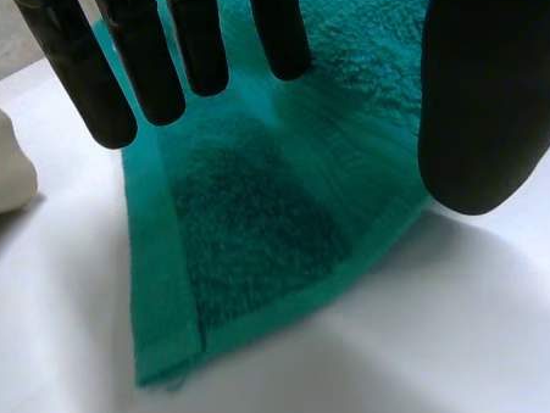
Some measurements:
distance from camera to the spot at pixel (27, 95) - 19 inches.
estimated depth of the spot at pixel (32, 230) - 13 inches.
the spot at pixel (54, 182) or the spot at pixel (34, 328) farther away - The spot at pixel (54, 182).
real distance the spot at pixel (23, 98) to the spot at pixel (34, 328) - 12 inches.
